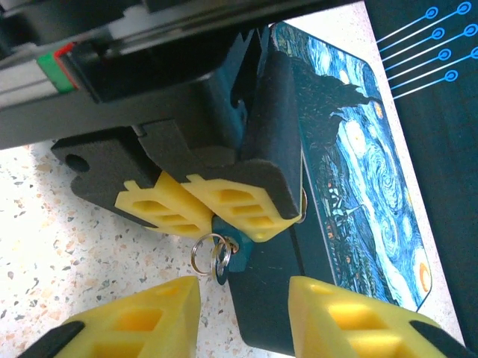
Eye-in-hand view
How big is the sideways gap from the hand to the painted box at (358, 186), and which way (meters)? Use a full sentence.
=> Centering the tool tip on the painted box at (358, 186) calls for a sideways translation of 0.063m right.
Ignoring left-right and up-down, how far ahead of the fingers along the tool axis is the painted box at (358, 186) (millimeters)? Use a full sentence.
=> Measured along the approach axis, the fingertips are short of the painted box at (358, 186) by 74mm.
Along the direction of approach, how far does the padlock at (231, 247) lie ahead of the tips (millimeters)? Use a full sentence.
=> The padlock at (231, 247) lies ahead of the gripper tips, along the gripper axis, by 17mm.
